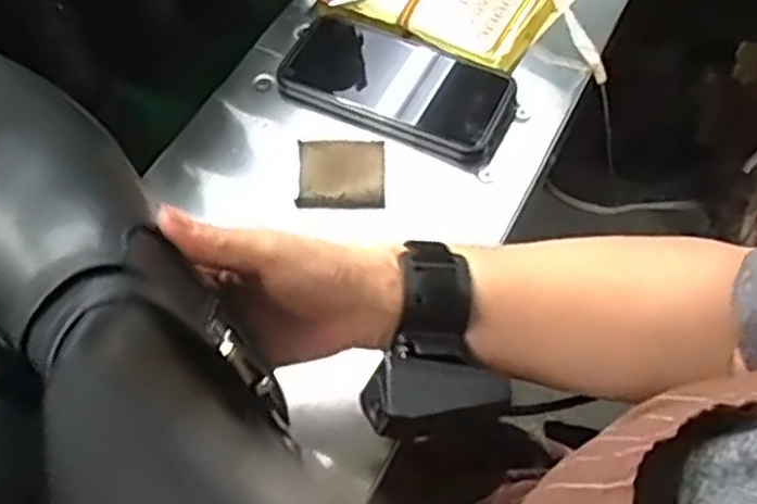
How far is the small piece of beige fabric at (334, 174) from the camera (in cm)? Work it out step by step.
Edge pixels: (298, 174), (384, 174)
True size ≈ 5.9 cm
Apparent size = 384 − 298 = 86 px
Focal length ≈ 800 px
Depth = focal length × true size ÷ apparent size = 800 × 5.9 ÷ 86 = 54.9 cm
